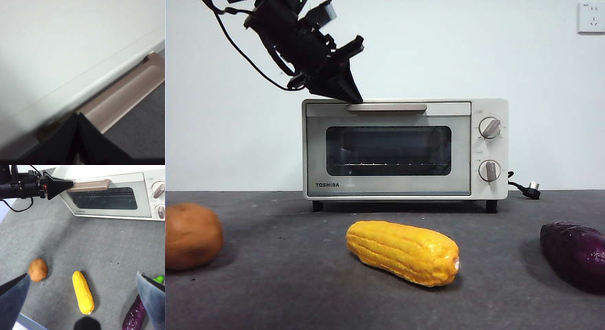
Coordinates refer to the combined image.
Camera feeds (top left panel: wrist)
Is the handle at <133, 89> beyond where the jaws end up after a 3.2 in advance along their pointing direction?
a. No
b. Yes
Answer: a.
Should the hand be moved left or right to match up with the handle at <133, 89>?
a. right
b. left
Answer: a.
